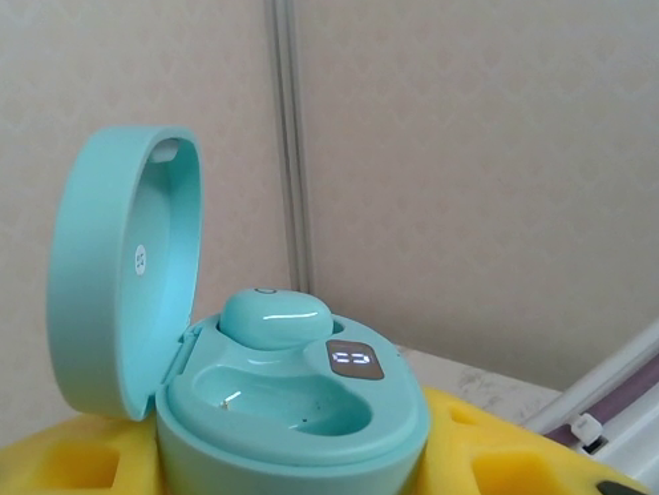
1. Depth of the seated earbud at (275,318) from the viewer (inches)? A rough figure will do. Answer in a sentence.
The z-distance from the camera to the seated earbud at (275,318) is 4 in.
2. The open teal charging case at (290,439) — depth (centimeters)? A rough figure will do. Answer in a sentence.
From the viewpoint of this photo, the open teal charging case at (290,439) is 6 cm away.
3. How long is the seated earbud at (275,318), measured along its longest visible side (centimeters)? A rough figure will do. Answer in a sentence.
The longest measurement of the seated earbud at (275,318) is around 2 cm.
